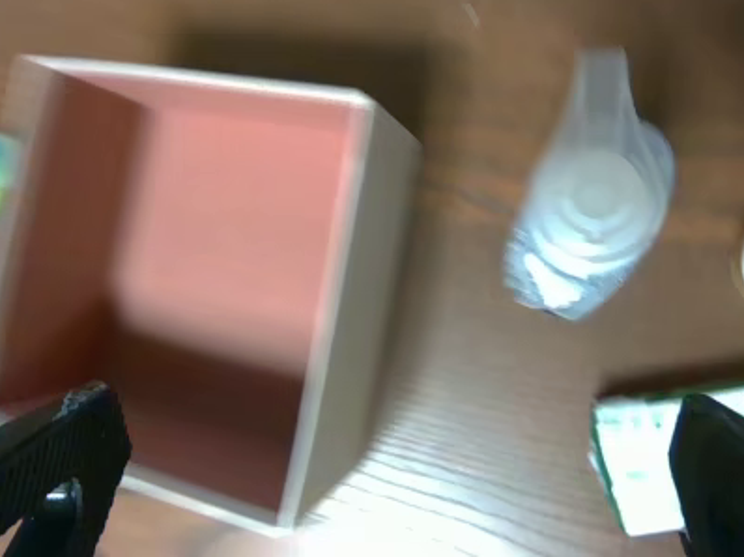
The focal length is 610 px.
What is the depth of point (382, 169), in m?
0.288
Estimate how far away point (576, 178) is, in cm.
19.8
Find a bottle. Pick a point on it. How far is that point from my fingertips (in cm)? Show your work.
Where the fingertips would meet: pixel (387, 440), depth ≈ 9.5 cm
Bottle: pixel (600, 191), depth ≈ 19.5 cm
Forward = object depth − fingertip depth = 19.5 − 9.5 = 10.0 cm
Right of the fingertips ≈ 6.8 cm
Down from the fingertips ≈ -4.3 cm
Straight-line distance = √(forward² + right² + down²) = √(10.0² + 6.8² + (-4.3)²) = 12.8 cm
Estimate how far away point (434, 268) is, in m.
0.338
